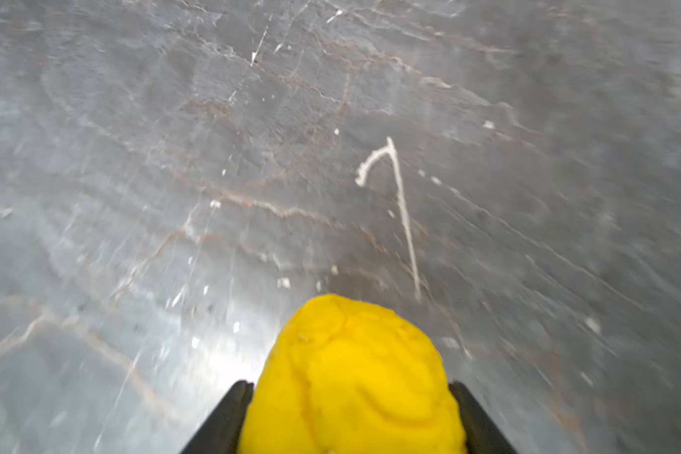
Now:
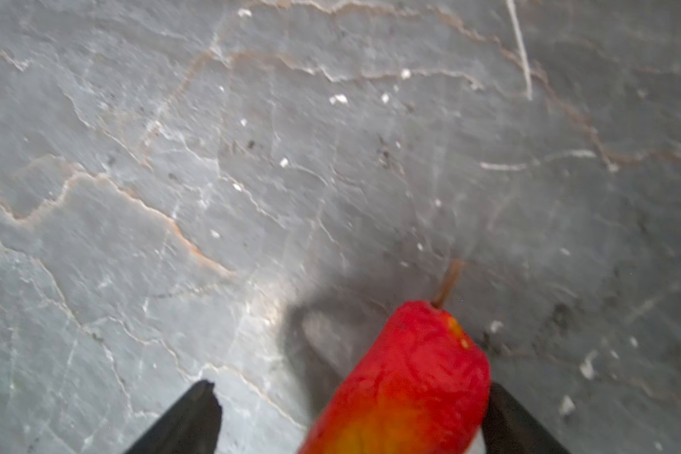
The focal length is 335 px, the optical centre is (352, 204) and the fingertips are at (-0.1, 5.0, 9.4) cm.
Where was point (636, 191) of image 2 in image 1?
[481, 372]
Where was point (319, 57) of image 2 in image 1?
[271, 247]
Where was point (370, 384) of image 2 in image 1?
out of view
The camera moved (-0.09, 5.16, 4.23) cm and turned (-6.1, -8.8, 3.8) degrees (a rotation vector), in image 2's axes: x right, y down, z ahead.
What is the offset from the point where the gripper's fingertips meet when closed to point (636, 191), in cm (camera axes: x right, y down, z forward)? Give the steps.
In image 1: (481, 372)
Lens distortion: small, but non-square pixels can throw off triangulation
Depth ≈ 9.8 cm
Right of the camera = (x − centre x) × depth / focal length = (636 − 352) × 9.8 / 335 = 8.3 cm
Down from the camera = (y − centre y) × depth / focal length = (191 − 204) × 9.8 / 335 = -0.4 cm
From the fingertips = (right, down, depth) − fingertips = (8.3, -0.4, 9.8) − (-0.1, 5.0, 9.4) = (8.4, -5.4, 0.4) cm
Would the fingertips close on that exact spot? no
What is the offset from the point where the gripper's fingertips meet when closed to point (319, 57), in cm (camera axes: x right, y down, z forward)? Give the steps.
In image 1: (271, 247)
Lens distortion: small, but non-square pixels can throw off triangulation
Depth ≈ 11.6 cm
Right of the camera ≈ -1.1 cm
Down from the camera ≈ -4.8 cm
From the fingertips = (right, down, depth) − fingertips = (-1.1, -4.8, 11.6) − (-0.1, 5.0, 9.4) = (-1.0, -9.8, 2.2) cm
Would the fingertips close on that exact spot? no
